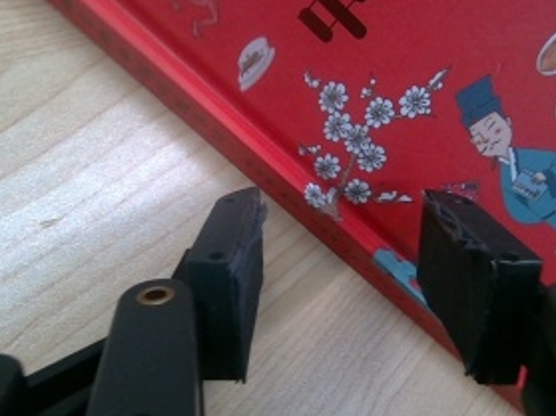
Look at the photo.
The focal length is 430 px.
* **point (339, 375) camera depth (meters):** 0.11
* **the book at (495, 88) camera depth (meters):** 0.09
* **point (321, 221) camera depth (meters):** 0.12
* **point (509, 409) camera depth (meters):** 0.13
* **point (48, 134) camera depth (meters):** 0.10
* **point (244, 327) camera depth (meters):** 0.07
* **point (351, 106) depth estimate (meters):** 0.10
